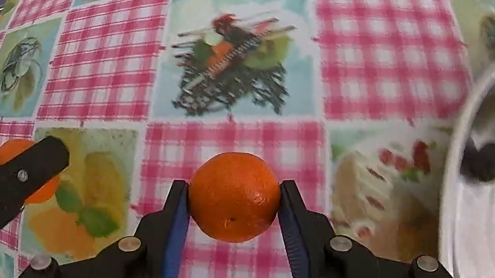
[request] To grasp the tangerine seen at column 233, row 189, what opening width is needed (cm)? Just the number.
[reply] 3
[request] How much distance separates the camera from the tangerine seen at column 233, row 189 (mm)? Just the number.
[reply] 104
